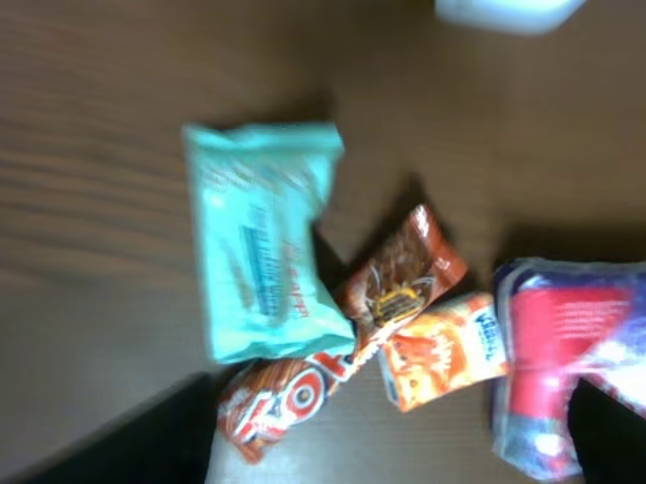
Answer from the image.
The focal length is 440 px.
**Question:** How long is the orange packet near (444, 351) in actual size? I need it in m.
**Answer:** 0.073 m.

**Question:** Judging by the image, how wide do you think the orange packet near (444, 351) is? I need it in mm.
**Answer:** 51 mm.

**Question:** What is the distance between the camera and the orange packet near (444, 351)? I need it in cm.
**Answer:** 25.6 cm.

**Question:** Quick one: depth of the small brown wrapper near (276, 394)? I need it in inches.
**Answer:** 9.5 in.

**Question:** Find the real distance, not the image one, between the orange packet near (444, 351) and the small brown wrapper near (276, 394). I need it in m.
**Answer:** 0.098 m.

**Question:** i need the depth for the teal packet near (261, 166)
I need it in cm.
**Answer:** 21.9 cm.

